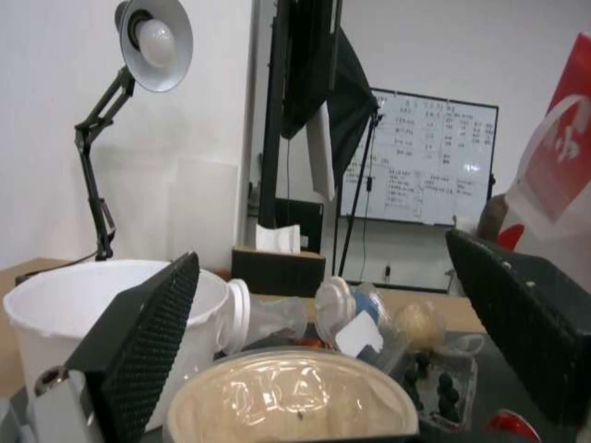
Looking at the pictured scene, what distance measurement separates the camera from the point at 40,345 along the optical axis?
252mm

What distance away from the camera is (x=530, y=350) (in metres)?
0.083

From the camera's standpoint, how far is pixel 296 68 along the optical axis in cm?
92.5

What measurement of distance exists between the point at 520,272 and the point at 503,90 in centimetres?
335.3

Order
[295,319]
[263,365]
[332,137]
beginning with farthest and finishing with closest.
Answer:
[332,137]
[295,319]
[263,365]

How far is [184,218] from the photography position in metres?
0.740

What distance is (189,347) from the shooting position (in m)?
0.298

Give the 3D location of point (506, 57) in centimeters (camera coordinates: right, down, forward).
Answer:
(194.2, -118.3, 268.8)

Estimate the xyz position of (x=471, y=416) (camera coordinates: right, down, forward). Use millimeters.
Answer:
(210, 167, 352)

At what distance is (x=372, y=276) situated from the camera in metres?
3.015

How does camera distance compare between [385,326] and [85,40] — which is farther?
[85,40]

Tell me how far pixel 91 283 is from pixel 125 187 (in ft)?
1.290

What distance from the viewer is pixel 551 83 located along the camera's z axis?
108.02 inches

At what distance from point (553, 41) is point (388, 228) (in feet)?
6.487

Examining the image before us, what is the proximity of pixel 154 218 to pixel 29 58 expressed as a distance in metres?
0.392

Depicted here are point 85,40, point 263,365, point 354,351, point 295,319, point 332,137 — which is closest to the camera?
point 263,365

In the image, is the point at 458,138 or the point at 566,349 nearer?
the point at 566,349

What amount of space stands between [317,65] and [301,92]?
0.341 feet

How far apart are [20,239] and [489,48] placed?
132.34 inches

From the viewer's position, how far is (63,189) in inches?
28.49

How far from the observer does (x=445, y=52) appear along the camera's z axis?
2642 millimetres

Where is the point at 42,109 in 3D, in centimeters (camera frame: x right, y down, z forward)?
(-60.0, -21.5, 70.0)

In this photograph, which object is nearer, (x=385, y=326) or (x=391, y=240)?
(x=385, y=326)
